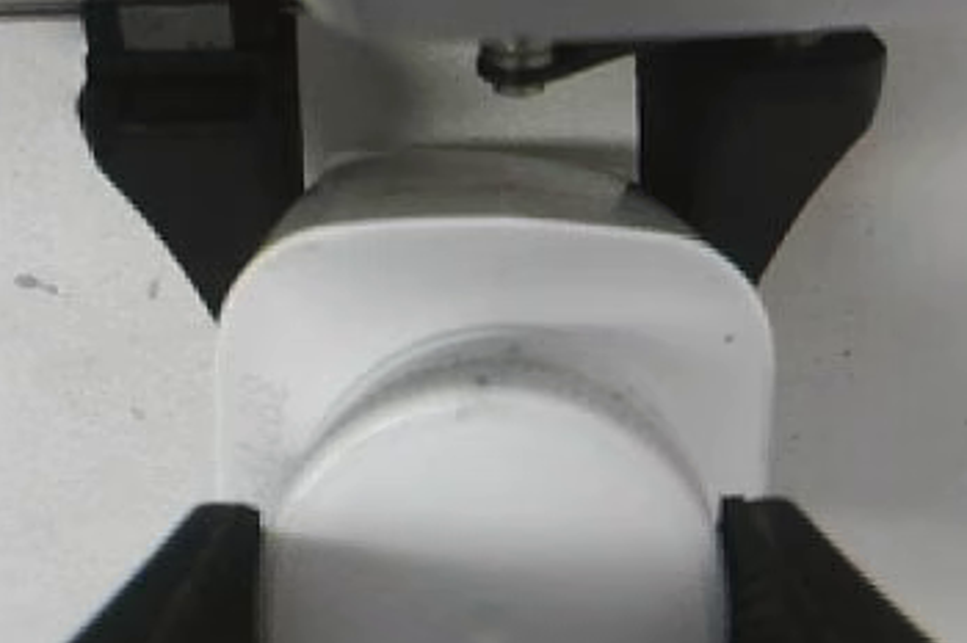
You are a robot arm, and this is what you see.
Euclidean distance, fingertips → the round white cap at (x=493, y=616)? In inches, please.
0.6 inches

